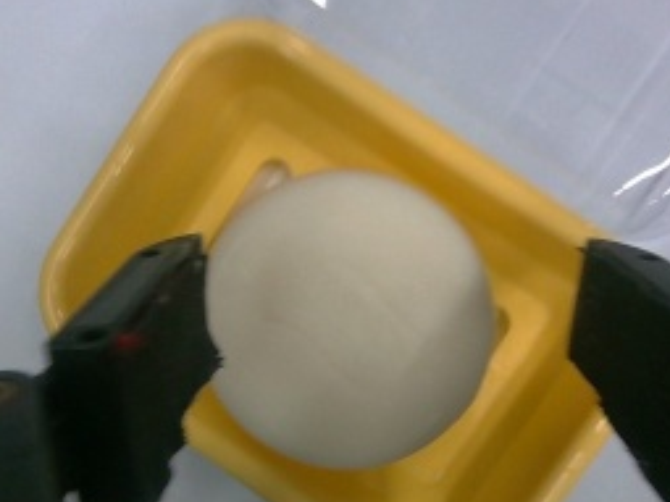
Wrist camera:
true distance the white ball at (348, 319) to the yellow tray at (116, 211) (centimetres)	7
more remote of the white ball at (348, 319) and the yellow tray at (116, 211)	yellow tray
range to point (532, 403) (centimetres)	16
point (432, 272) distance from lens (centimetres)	12
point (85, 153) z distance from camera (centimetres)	17
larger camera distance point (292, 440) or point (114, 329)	point (292, 440)
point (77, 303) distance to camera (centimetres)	14
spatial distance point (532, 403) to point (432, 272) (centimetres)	6
